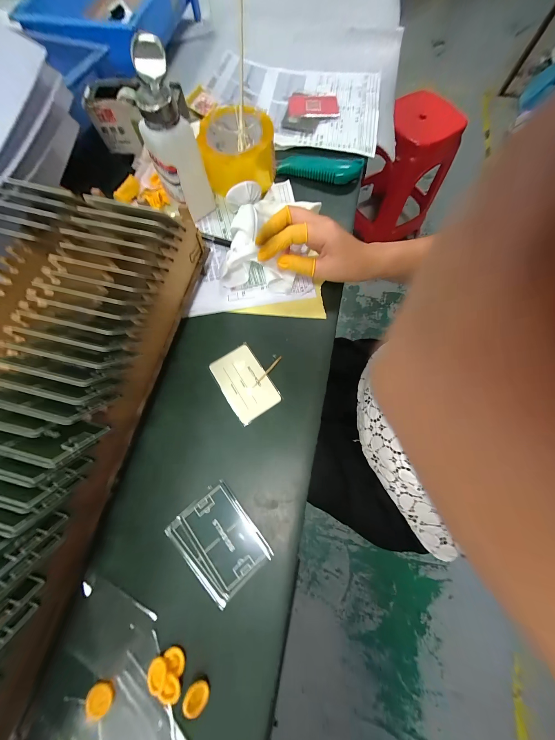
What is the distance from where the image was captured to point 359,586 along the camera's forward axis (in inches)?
32.68

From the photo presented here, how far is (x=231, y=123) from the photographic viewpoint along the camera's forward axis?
34.3cm

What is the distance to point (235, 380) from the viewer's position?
11.22 inches

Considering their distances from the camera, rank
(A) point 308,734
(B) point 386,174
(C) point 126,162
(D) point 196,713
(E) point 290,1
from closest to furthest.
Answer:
(D) point 196,713
(C) point 126,162
(E) point 290,1
(A) point 308,734
(B) point 386,174

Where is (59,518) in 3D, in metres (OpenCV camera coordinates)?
(-0.168, 0.115, 0.180)

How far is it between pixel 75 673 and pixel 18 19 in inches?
33.85

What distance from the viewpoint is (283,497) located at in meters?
0.248

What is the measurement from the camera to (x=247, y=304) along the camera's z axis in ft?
1.029

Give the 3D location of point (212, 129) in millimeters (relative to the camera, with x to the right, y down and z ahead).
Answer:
(-95, -351, 341)

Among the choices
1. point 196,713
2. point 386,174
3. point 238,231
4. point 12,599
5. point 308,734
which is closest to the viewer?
point 12,599

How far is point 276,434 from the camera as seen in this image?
0.921 ft

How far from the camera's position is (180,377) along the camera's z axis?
288 millimetres

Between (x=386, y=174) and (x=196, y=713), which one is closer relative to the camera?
(x=196, y=713)

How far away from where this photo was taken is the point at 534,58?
1487 millimetres

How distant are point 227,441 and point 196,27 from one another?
80.5cm

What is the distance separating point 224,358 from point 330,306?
156mm

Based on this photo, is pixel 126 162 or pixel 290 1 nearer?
pixel 126 162

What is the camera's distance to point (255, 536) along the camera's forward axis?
0.775 feet

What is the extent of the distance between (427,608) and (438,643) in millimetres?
99

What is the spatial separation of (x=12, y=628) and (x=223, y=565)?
14.4 cm

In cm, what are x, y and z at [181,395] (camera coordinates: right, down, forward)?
(-11.6, 3.1, 28.3)

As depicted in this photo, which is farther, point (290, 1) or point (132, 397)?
point (290, 1)

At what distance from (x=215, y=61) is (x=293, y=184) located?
42.8cm
